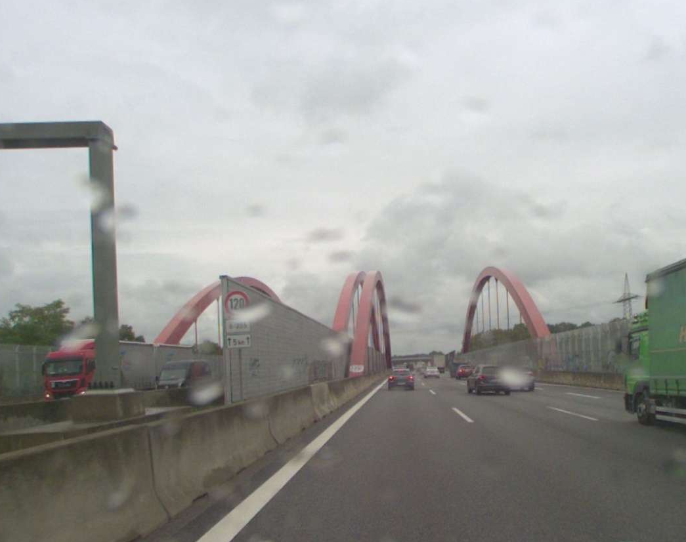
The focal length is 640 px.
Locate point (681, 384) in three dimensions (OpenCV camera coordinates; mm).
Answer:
(7244, 2384, 12870)

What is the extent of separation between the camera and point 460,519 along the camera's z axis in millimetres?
5957

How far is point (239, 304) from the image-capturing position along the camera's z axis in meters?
18.0

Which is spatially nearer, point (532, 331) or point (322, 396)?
point (322, 396)

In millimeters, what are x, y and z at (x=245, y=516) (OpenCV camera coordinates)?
(-1018, 2537, 6468)

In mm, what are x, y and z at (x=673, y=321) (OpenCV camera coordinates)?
(7274, 1086, 13419)

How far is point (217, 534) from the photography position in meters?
5.75

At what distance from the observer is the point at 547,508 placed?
6.32m

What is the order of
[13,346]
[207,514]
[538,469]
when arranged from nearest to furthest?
[207,514] < [538,469] < [13,346]

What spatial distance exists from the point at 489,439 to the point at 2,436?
9170 millimetres

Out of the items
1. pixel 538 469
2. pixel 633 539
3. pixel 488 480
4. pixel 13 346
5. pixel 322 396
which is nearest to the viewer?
pixel 633 539

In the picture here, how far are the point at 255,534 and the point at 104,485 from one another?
4.78 ft

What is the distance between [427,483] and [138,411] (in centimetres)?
957

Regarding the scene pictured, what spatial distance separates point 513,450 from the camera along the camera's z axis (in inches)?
429

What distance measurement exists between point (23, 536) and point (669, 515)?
18.4ft

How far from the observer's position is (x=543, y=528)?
215 inches

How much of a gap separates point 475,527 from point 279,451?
659cm

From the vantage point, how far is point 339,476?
8.74 m

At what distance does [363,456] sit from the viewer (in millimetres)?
10453

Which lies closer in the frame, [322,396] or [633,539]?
[633,539]

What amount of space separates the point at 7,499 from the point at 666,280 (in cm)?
1358

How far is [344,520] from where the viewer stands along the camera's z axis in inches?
241

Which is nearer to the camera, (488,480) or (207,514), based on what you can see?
(207,514)
